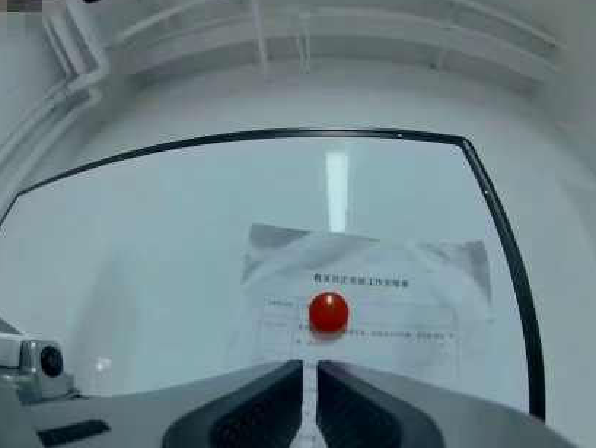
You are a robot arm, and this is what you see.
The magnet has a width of 0.029 m.
